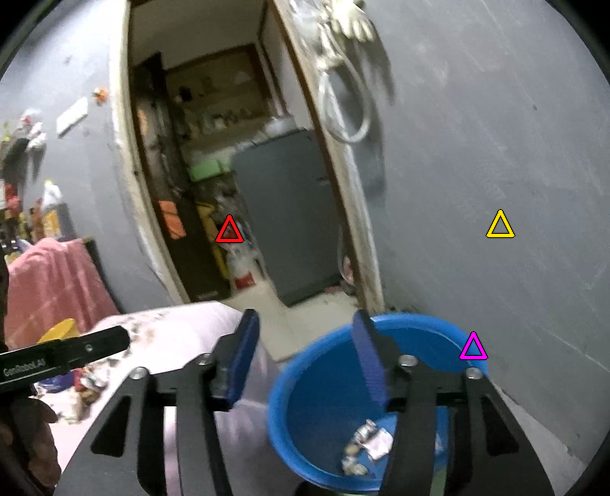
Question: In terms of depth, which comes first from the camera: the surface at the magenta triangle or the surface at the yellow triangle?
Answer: surface at the magenta triangle

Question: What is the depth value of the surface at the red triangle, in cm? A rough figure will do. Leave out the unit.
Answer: 160

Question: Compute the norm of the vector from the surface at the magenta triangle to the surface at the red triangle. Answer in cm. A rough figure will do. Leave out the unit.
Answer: 159

